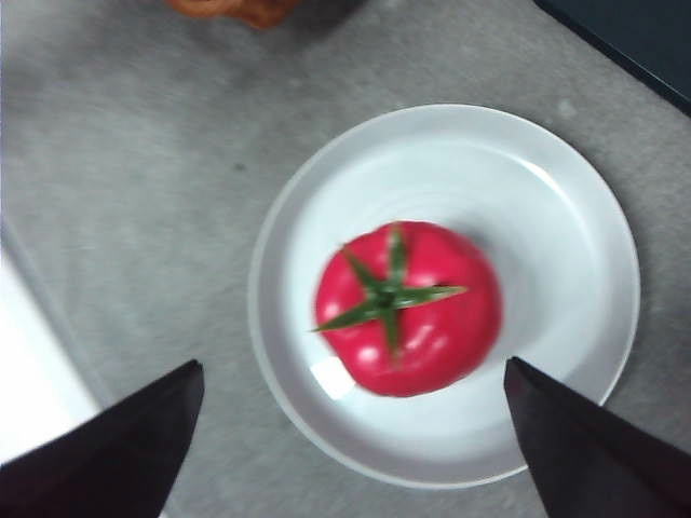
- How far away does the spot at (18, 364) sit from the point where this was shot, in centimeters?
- Looks like 31.5 cm.
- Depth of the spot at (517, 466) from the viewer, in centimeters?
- Maybe 21.0 cm.
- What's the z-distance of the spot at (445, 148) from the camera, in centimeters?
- Roughly 26.1 cm from the viewpoint.
